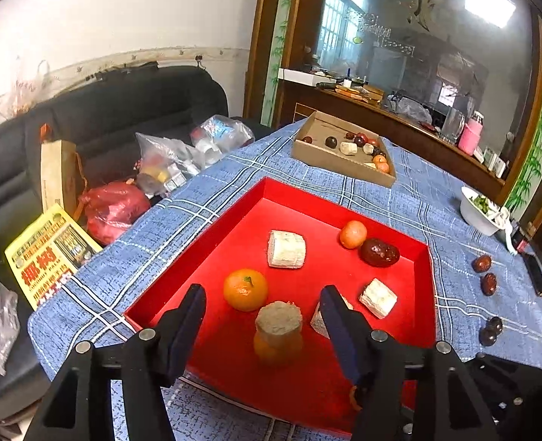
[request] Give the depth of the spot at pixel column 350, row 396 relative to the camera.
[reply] 131 millimeters
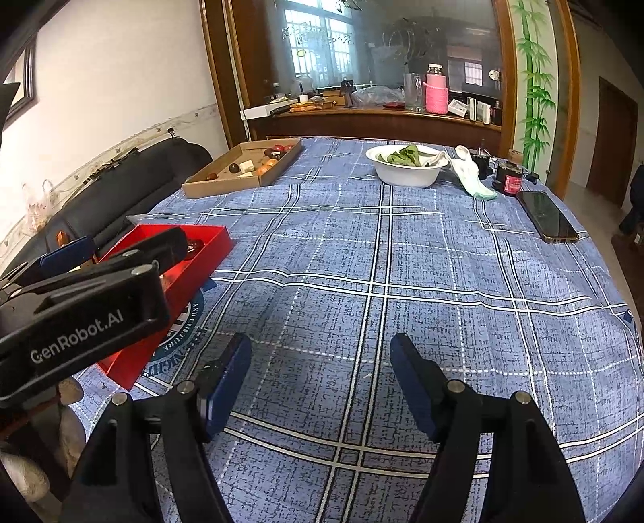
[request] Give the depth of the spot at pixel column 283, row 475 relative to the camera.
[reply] 119 millimeters
